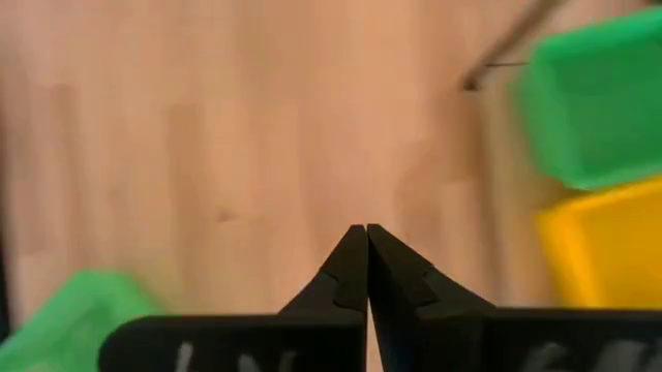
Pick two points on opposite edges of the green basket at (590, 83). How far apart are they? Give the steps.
True size: about 12.8 cm
Edges: (581, 29), (622, 182)
Size in pixels = sqrt((622 - 581)^2 + (182 - 29)^2) = 158 px
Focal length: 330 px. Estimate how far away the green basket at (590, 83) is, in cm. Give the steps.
Depth = focal length * true size / size in pixels = 330 * 12.8 / 158 = 26.7 cm
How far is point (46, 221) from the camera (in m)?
0.353
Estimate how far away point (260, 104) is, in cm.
35.1
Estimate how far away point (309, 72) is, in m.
0.351
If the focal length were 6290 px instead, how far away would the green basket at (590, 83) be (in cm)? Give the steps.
Depth = focal length * true size / size in pixels = 6290 * 12.8 / 158 = 509.6 cm
